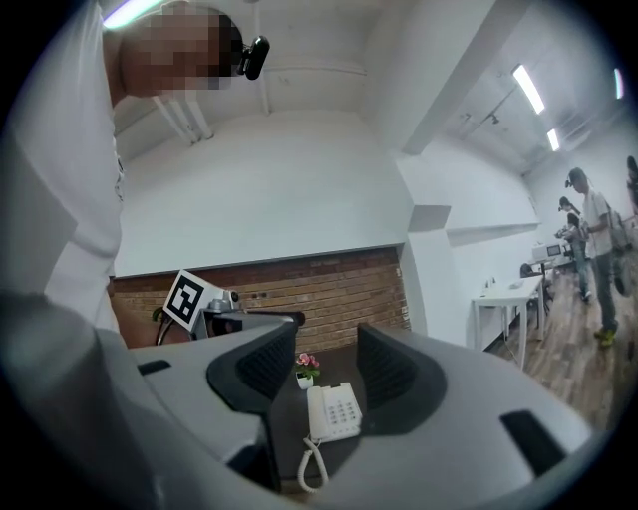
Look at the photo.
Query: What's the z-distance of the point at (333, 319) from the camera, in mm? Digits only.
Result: 994
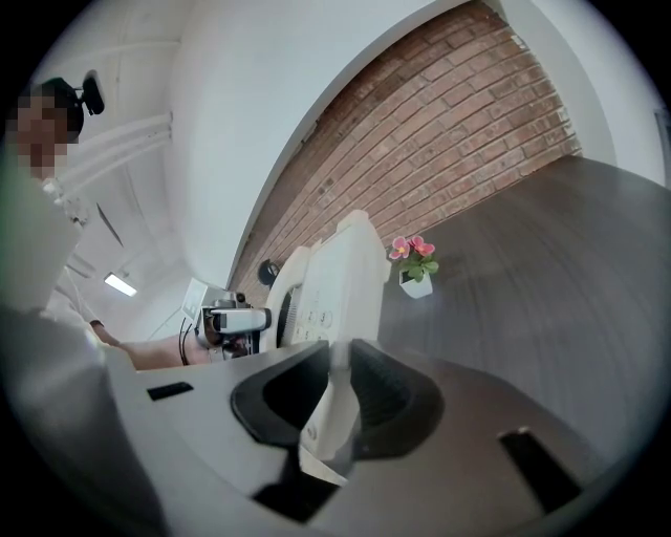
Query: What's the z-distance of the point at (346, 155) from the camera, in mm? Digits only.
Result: 613
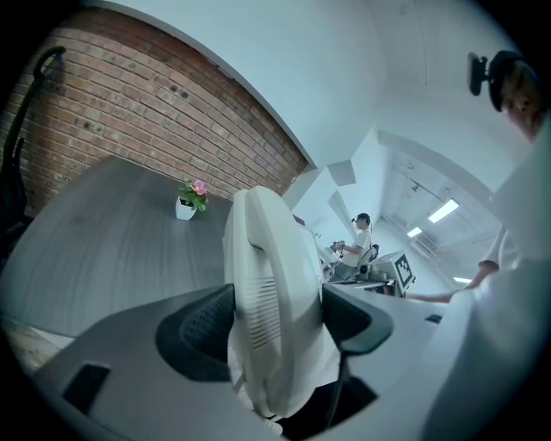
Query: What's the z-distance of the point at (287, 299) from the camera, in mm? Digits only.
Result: 65
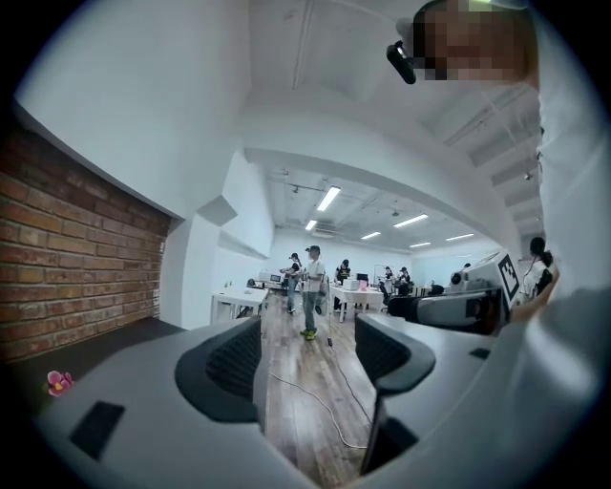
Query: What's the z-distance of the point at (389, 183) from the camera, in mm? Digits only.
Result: 1293
